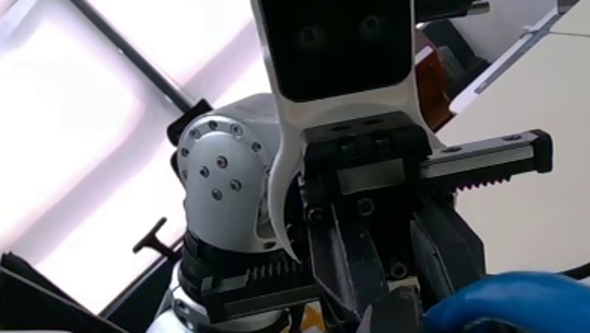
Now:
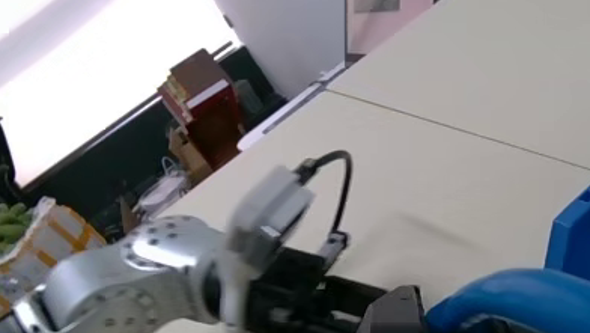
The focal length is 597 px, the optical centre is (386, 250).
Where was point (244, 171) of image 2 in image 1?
[467, 126]
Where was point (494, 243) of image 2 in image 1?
out of view
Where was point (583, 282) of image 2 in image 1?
on the gripper
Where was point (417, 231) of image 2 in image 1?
out of view
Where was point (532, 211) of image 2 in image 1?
out of view
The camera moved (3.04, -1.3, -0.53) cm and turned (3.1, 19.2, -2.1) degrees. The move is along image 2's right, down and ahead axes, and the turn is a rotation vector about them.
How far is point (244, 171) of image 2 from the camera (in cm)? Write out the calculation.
Match in image 1: (467, 126)
Lens distortion: small
Corrected for the turn = (467, 126) rotated by (-3.1, -19.2, 2.1) degrees = (269, 158)
Shift in x = 269 − 244 = 25 px
Pixels from centre = 269 − 386 = -117 px
Depth = (focal length × move right − pixels from centre × move ahead) ÷ shift = (597 × 3.04 − (-117) × (-0.53)) ÷ 25 = (1814.88 − 62.01) ÷ 25 = 1752.87 ÷ 25 = 70.1 cm
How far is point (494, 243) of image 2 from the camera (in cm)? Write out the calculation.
Match in image 1: out of view, so can't triangulate
Estimated depth ≈ 38.4 cm
